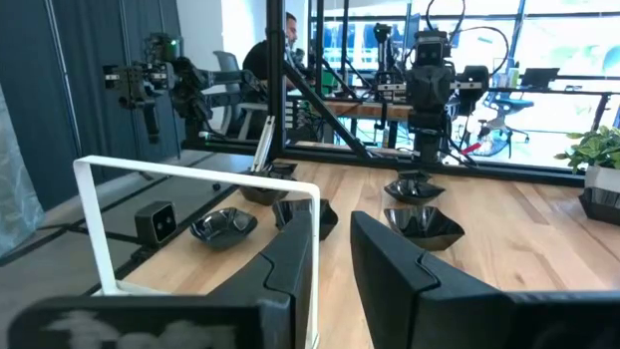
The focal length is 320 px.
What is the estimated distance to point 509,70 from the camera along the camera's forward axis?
3.99m

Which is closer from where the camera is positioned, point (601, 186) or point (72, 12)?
point (601, 186)

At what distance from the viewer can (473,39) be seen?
423.1 centimetres

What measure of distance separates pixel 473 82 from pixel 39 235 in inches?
99.92

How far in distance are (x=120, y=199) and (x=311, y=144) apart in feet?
7.16

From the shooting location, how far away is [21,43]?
6.557ft

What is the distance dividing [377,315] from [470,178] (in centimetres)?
71.1

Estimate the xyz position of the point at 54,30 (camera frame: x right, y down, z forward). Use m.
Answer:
(-1.732, -0.975, 2.161)

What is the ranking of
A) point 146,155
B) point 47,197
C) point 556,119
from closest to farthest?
point 47,197 → point 146,155 → point 556,119

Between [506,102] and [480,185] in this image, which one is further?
[506,102]

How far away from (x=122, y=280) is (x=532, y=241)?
54.3 centimetres

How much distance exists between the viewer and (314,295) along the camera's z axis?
26.2 centimetres

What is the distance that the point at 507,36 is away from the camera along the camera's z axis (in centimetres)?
402.7

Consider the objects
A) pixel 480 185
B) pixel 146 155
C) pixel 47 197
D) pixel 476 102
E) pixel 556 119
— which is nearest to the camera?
pixel 476 102

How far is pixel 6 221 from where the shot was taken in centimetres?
187.7

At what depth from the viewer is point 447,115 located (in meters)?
0.68

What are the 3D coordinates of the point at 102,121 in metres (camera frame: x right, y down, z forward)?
(-1.686, -0.433, 2.602)

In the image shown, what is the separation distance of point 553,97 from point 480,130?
3.231 ft

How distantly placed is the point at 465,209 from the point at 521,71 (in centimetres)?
432.4

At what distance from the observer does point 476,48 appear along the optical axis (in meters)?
4.24

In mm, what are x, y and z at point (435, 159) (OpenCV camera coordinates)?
(284, -35, 739)

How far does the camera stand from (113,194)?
260.9 centimetres

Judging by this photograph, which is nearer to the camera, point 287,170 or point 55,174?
point 287,170
